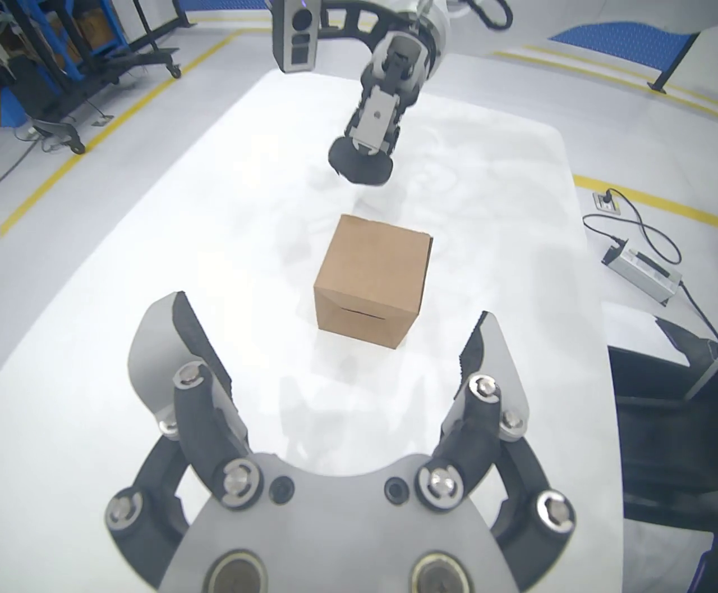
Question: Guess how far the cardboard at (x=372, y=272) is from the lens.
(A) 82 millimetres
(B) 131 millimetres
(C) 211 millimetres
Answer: (C) 211 millimetres

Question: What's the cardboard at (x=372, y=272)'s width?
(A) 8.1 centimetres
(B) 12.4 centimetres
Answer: (A) 8.1 centimetres

